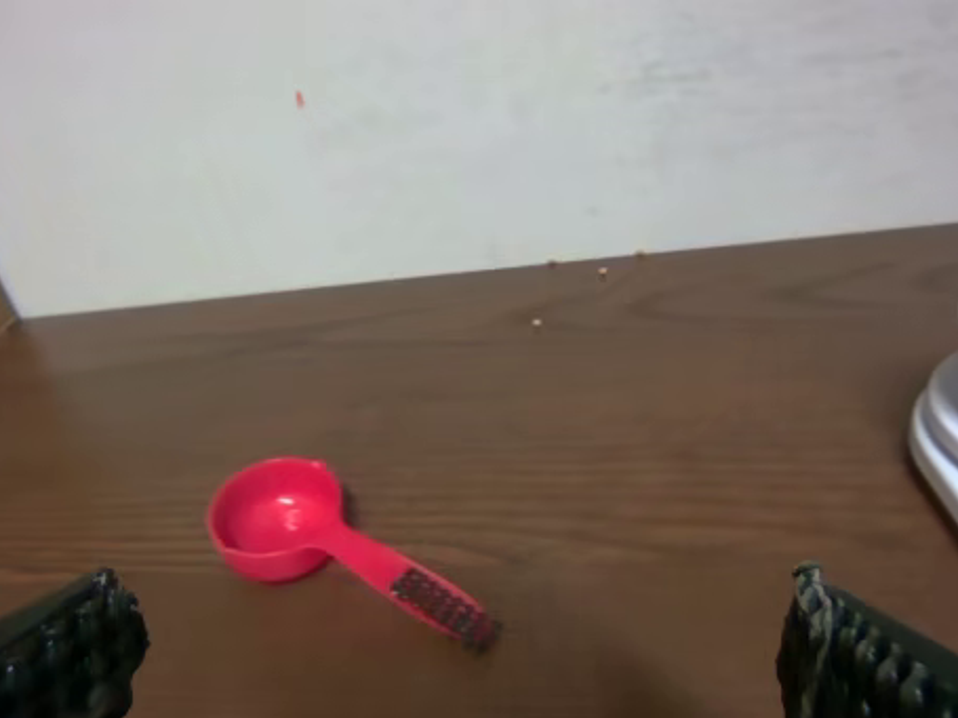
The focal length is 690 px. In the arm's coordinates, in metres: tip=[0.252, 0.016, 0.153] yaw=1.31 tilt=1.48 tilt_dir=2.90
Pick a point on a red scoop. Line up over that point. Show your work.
Red scoop: pixel (276, 519)
Where the gripper would land: below the picture
Gap right in the picture ≈ -0.123 m
Gap up in the picture ≈ 0.201 m
Picture right, in the arm's axes = (cos(yaw), sin(yaw)) = (cos(1.31), sin(1.31)) = (0.258, 0.966)
Picture up, in the arm's axes = (-sin(yaw), cos(yaw)) = (-0.966, 0.258)
Move = gap right · picture right + gap up · picture up = -0.123 · (0.258, 0.966) + 0.201 · (-0.966, 0.258) = (-0.226, -0.067) m
Target = tip + move = (0.252, 0.016) + (-0.226, -0.067) = (0.026, -0.051) m
Distance to move = √((-0.226)² + (-0.067)²) = 0.236 m
Lined up to begin with (within 0.02 m)? 0.236 ≥ 0.02, so no
